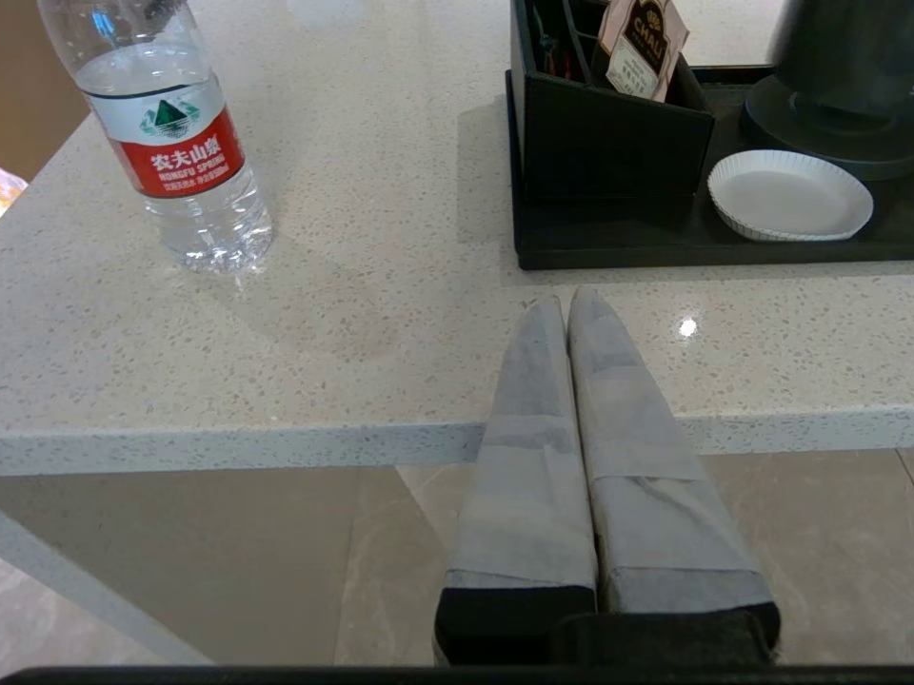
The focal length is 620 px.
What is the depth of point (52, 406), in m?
0.314
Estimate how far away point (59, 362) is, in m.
0.333
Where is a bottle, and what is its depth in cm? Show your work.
Location: (129, 44)
Edges: (113, 148), (222, 94)
Size in the image = √((222 - 113)² + (148 - 94)²) = 122 px
True size ≈ 5.8 cm
Depth = focal length × true size / size in the image = 620 × 5.8 / 122 = 29.5 cm
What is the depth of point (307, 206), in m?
0.422
